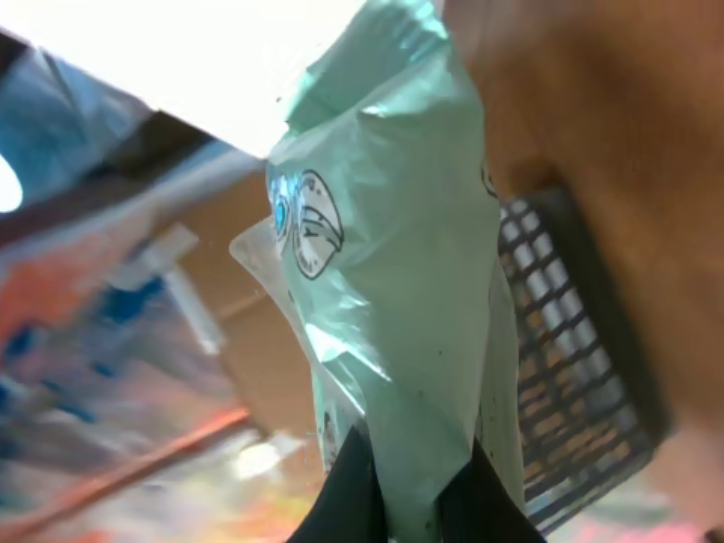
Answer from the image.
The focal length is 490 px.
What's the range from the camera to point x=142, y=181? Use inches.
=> around 37.9 inches
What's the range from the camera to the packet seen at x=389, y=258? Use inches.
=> around 3.2 inches
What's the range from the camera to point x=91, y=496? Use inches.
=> around 42.4 inches
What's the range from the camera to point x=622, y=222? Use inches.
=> around 16.3 inches
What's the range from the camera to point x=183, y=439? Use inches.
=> around 41.1 inches
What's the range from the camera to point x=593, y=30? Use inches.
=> around 12.5 inches
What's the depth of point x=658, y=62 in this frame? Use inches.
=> around 10.6 inches
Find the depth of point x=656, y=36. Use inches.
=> around 10.2 inches
